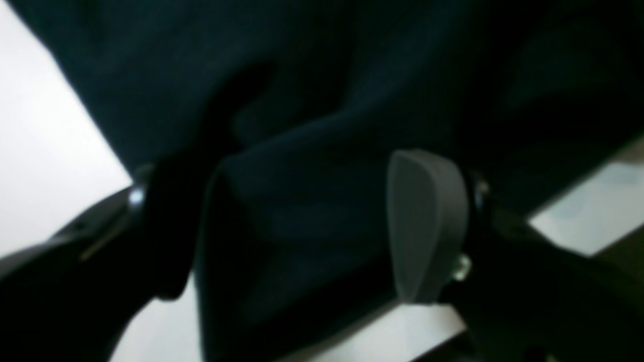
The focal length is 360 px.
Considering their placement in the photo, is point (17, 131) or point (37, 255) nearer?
point (37, 255)

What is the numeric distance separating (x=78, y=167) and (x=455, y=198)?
15.6cm

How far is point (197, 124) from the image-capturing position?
140 millimetres

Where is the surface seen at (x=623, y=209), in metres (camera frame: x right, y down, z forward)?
(0.142, 0.014, 0.176)

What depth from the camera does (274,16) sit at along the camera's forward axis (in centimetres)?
13.9

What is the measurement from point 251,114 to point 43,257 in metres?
0.096

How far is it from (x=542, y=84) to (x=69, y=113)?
0.202m

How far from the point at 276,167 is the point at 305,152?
1.2 centimetres

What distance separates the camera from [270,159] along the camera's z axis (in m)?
0.134

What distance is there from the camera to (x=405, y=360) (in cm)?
16.5

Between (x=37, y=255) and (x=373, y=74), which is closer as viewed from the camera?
(x=37, y=255)

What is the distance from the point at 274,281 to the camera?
5.44 inches

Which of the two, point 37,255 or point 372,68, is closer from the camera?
point 37,255

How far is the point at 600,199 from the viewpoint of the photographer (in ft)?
0.574

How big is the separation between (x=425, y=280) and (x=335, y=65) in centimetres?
9.6

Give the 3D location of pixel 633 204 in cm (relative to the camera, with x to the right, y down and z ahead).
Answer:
(14.7, 1.1, 17.6)

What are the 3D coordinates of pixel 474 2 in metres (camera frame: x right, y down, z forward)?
(0.057, -0.067, 0.141)

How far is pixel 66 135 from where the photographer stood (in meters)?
0.154

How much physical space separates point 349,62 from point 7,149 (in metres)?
0.155

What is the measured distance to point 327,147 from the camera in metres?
0.134

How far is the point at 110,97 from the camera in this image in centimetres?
14.4
